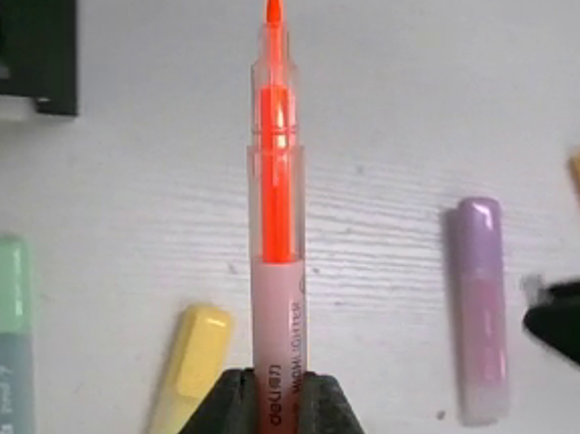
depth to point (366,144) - 43.3 cm
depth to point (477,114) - 45.6 cm
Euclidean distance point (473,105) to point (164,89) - 17.4 cm
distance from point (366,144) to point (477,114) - 7.2 cm
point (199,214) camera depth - 39.8 cm
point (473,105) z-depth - 45.7 cm
